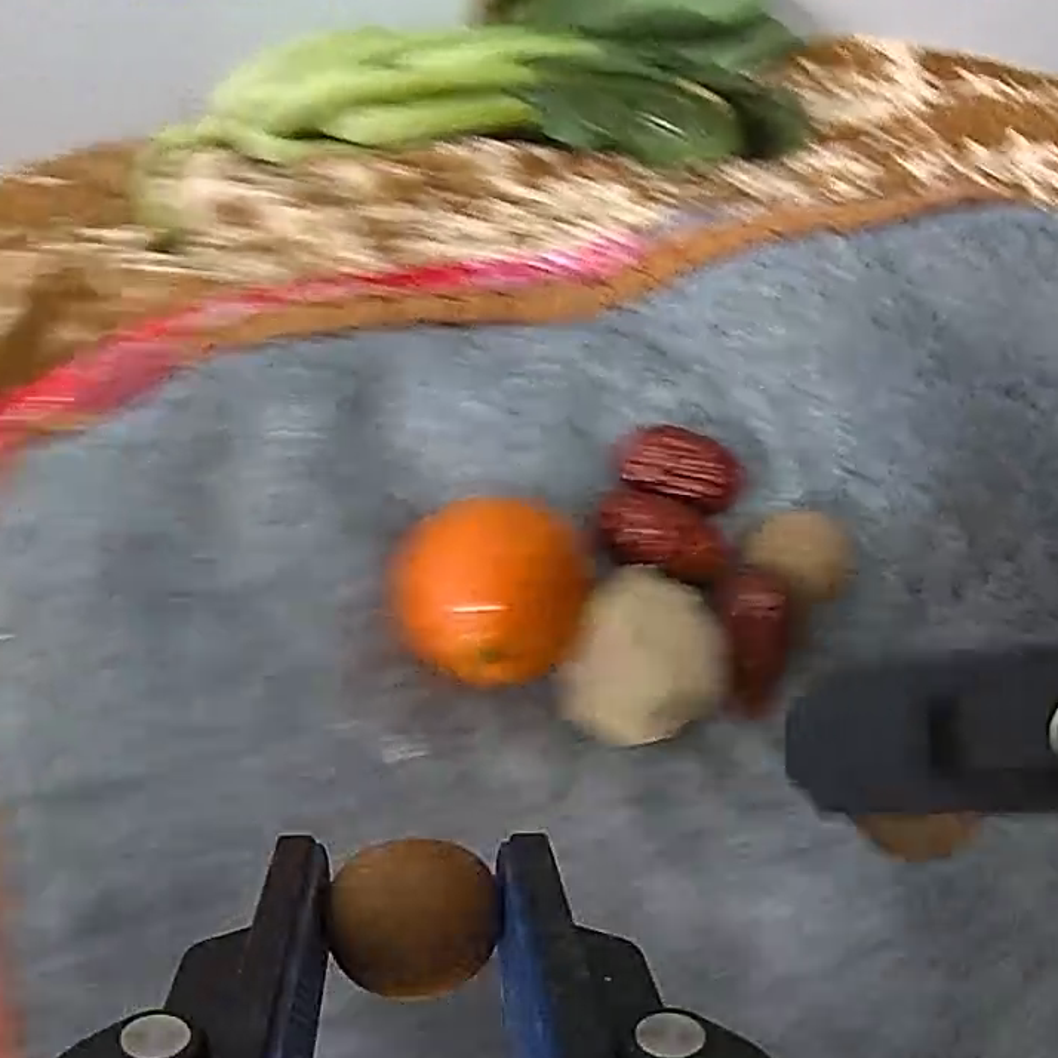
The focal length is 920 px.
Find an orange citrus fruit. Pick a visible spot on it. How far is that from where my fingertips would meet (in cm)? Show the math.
Where the fingertips would meet: pixel (405, 868), depth ≈ 13.1 cm
Orange citrus fruit: pixel (489, 590), depth ≈ 16.0 cm
Ahead = object depth − fingertip depth = 16.0 − 13.1 = 2.9 cm
Right of the fingertips ≈ 1.5 cm
Down from the fingertips ≈ -4.2 cm
Distance = √(ahead² + right² + down²) = √(2.9² + 1.5² + (-4.2)²) = 5.3 cm
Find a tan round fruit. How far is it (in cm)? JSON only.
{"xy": [797, 554], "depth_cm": 17.5}
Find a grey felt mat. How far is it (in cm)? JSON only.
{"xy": [971, 1032], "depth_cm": 13.0}
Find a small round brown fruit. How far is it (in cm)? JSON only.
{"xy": [412, 915], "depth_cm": 11.2}
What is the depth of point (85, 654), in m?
0.170
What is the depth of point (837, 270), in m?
0.222
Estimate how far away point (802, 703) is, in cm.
10.5
